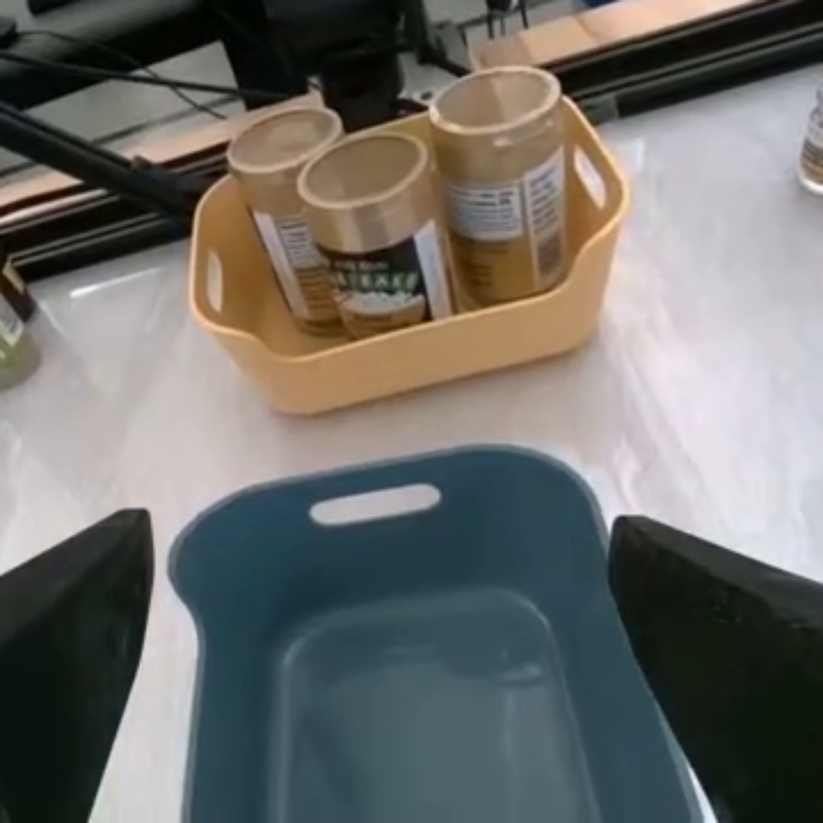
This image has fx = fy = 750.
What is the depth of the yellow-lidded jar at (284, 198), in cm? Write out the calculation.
True size ≈ 9.6 cm
Edge pixels: (284, 113), (284, 298)
Size in pixels = 298 - 113 = 185 px
Distance from the camera = focal length × true size / size in pixels = 750 × 9.6 / 185 = 38.9 cm
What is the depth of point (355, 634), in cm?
30.1
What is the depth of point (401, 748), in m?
0.271
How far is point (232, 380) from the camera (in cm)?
43.4
